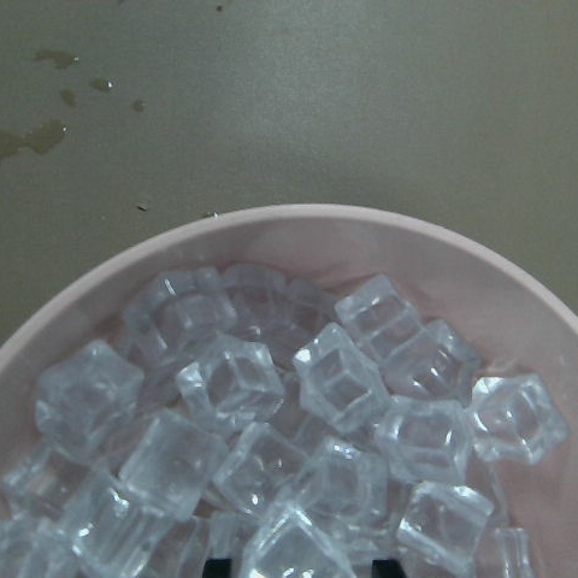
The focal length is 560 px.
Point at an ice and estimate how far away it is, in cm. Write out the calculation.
Location: (517, 424)
Edges: (514, 377), (521, 461)
Size in the image = √((521 - 514)² + (461 - 377)²) = 84 px
Physical size ≈ 2.6 cm
Distance = focal length · physical size / size in the image = 560 · 2.6 / 84 = 17.3 cm
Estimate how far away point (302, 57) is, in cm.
25.1
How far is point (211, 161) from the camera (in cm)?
24.0
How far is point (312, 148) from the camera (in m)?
0.248
